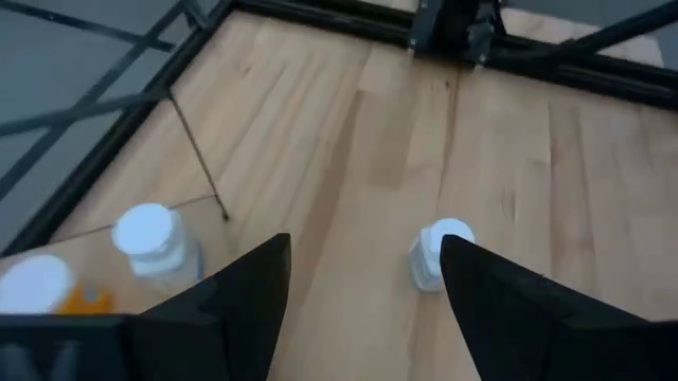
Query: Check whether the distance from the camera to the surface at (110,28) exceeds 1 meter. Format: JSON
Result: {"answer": true}
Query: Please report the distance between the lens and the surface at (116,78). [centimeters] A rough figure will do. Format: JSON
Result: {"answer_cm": 168}
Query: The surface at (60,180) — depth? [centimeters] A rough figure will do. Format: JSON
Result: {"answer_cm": 38}
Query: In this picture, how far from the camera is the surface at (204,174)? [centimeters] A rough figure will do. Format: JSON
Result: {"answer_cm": 41}
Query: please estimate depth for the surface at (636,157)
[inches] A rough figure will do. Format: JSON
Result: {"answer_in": 18}
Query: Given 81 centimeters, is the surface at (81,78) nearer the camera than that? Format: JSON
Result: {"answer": false}
